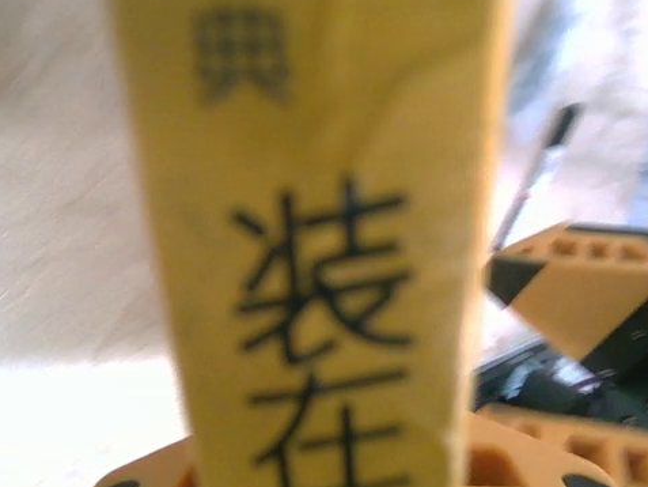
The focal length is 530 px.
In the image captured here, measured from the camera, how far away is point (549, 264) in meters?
0.18

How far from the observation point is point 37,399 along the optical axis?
192mm

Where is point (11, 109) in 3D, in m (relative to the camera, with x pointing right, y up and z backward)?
(-0.093, 0.040, -0.159)

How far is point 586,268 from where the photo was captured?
0.574 ft

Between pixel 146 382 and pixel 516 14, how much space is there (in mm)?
300

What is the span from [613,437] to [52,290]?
0.17 metres

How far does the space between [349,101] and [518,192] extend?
0.39 metres

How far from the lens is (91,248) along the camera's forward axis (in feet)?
0.62

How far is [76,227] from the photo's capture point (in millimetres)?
183

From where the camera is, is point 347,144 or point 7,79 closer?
point 347,144

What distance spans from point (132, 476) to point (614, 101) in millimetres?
550

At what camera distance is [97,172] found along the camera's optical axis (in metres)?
0.18

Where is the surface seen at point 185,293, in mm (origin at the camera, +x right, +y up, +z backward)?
(-11, -4, -45)

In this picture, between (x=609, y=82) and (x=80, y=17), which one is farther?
(x=609, y=82)

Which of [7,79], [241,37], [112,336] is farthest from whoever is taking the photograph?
[112,336]

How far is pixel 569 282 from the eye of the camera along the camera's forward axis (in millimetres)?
180

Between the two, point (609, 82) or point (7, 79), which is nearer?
point (7, 79)

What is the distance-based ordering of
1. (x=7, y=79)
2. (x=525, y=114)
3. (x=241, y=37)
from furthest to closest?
(x=525, y=114), (x=7, y=79), (x=241, y=37)

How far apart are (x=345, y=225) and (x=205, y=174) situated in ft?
0.04

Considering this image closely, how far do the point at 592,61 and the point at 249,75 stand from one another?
47.5cm

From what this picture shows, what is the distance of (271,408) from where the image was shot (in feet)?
0.15

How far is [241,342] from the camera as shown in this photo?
4.6 centimetres

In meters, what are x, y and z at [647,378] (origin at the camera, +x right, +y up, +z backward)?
(0.114, -0.048, -0.185)
